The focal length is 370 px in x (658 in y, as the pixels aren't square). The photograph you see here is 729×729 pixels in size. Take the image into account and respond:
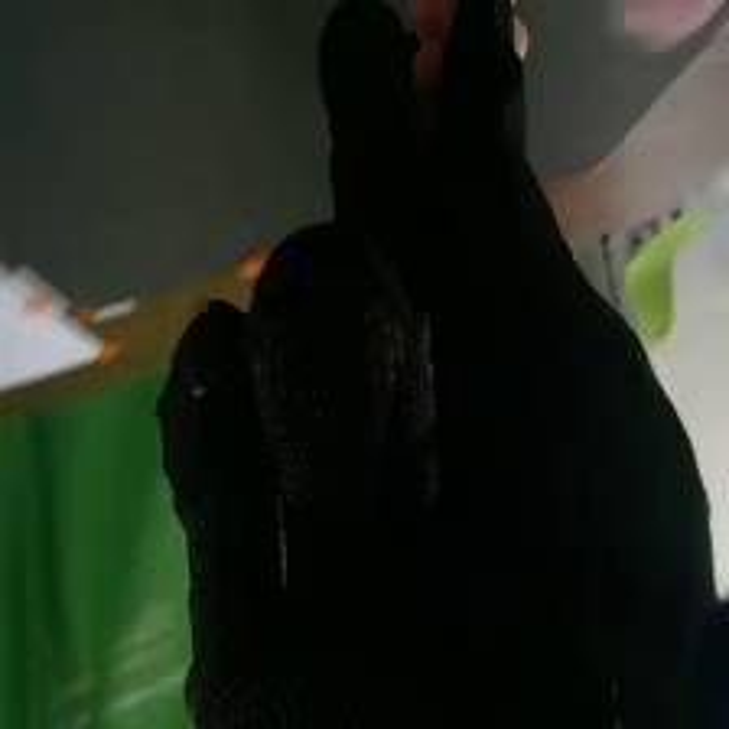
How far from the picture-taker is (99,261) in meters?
0.215

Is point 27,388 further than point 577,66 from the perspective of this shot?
Yes

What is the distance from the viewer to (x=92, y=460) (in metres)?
1.144

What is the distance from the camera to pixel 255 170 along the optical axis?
0.656 feet

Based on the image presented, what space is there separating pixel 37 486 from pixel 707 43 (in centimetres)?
152.2

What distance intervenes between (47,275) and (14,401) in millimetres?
175

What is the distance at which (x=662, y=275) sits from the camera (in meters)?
2.430

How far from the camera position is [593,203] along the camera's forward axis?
0.378m

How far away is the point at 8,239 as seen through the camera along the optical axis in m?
0.181

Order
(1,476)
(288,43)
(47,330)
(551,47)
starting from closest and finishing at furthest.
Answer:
(288,43), (551,47), (47,330), (1,476)

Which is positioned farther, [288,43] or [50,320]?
[50,320]

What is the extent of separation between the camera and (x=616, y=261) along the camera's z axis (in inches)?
97.53

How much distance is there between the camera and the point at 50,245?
0.192m

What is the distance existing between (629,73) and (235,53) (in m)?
0.239

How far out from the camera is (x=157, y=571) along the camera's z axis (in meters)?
1.150

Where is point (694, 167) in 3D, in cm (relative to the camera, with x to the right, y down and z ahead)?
(35.1, -11.8, 39.2)

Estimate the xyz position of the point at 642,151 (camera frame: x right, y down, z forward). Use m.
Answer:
(0.245, -0.106, 0.325)

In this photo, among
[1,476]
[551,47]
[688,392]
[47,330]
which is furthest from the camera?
[688,392]

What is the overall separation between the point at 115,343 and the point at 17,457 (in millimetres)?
1154

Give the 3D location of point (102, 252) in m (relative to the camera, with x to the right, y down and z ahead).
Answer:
(-0.153, -0.036, 0.210)

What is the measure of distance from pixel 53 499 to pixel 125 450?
20.7 cm

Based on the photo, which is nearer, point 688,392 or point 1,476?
point 1,476

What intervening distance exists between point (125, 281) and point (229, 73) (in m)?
0.139
